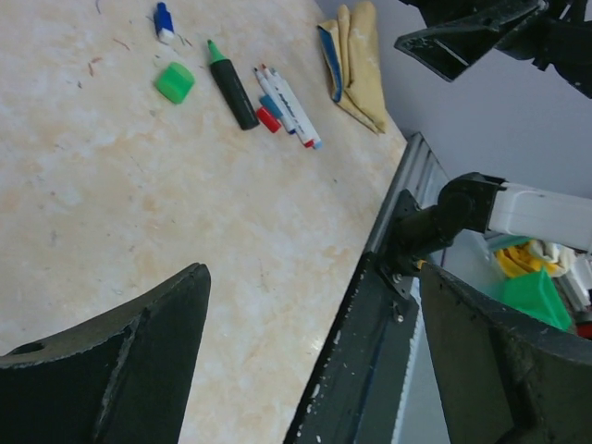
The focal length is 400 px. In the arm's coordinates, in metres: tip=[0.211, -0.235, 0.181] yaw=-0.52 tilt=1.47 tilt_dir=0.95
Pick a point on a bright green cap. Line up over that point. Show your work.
Bright green cap: at (175, 82)
Where the gripper would land: (129, 355)
Offset right in the image ≈ -0.023 m (measured in the arm's xy plane; from this camera angle, the point appears right of the landing spot)
Offset up in the image ≈ 0.227 m
Image right, in the arm's axes = (cos(yaw), sin(yaw)) = (cos(-0.52), sin(-0.52)) = (0.868, -0.497)
Image up, in the arm's axes = (-sin(yaw), cos(yaw)) = (0.497, 0.868)
Move = offset right × image right + offset up × image up = -0.023 × (0.868, -0.497) + 0.227 × (0.497, 0.868) = (0.093, 0.208) m
Target = tip + move = (0.211, -0.235) + (0.093, 0.208) = (0.304, -0.027) m
Distance to move = √(0.093² + 0.208²) = 0.228 m
Already lined up (within 0.02 m)? 0.228 ≥ 0.02, so no
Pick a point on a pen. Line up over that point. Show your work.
Pen: at (267, 88)
Where the gripper would land: (129, 355)
Offset right in the image ≈ 0.083 m
Offset up in the image ≈ 0.316 m
Image right, in the arm's axes = (cos(yaw), sin(yaw)) = (cos(-0.52), sin(-0.52)) = (0.868, -0.497)
Image up, in the arm's axes = (-sin(yaw), cos(yaw)) = (0.497, 0.868)
Move = offset right × image right + offset up × image up = 0.083 × (0.868, -0.497) + 0.316 × (0.497, 0.868) = (0.229, 0.233) m
Target = tip + move = (0.211, -0.235) + (0.229, 0.233) = (0.440, -0.002) m
Distance to move = √(0.229² + 0.233²) = 0.327 m
Already lined up (within 0.02 m)? 0.327 ≥ 0.02, so no
